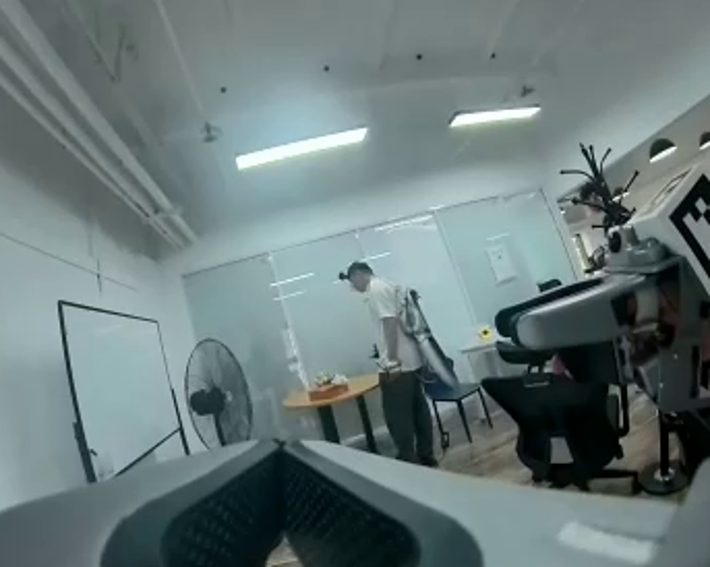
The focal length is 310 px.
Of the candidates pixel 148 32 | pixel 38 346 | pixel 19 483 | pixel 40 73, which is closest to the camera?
pixel 19 483

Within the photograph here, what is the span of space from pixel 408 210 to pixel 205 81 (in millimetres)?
2699

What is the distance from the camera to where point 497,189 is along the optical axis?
424.5 cm

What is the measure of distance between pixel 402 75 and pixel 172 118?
2.53 meters

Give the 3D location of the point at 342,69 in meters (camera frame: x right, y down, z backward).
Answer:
(-0.035, -2.184, -2.853)

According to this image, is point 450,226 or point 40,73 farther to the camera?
point 450,226

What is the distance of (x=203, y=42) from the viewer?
1977mm

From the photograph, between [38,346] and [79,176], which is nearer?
[38,346]

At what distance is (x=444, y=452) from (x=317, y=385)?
1251mm

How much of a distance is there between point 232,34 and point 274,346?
3.07 meters

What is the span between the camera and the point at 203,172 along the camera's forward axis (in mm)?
3313

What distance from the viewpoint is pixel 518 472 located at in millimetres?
1803

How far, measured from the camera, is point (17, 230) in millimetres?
1047

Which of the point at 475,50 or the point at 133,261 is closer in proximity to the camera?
the point at 133,261

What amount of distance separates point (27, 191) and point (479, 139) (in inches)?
202.33

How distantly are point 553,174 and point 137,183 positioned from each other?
5488 millimetres

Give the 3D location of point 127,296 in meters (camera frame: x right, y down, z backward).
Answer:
(-1.982, 0.121, -2.257)

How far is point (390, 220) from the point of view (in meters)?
3.84

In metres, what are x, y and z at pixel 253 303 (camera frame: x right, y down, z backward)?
(-1.121, 0.223, -3.333)

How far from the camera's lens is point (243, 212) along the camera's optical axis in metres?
3.50

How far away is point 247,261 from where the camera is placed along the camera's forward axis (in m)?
3.40

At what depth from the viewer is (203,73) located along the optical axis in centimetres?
224.8

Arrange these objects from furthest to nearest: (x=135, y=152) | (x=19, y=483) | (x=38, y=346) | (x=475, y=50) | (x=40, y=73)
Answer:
(x=475, y=50) → (x=135, y=152) → (x=38, y=346) → (x=40, y=73) → (x=19, y=483)
